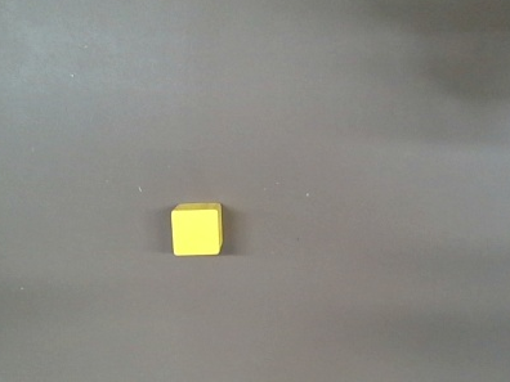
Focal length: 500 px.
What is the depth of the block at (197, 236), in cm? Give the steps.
True size ≈ 5.5 cm
Edge pixels: (197, 203), (197, 255)
Size in pixels = 255 − 203 = 52 px
Distance from the camera = focal length × true size ÷ size in pixels = 500 × 5.5 ÷ 52 = 52.9 cm
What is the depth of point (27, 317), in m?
0.617
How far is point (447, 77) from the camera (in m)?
0.533
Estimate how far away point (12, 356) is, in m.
0.631
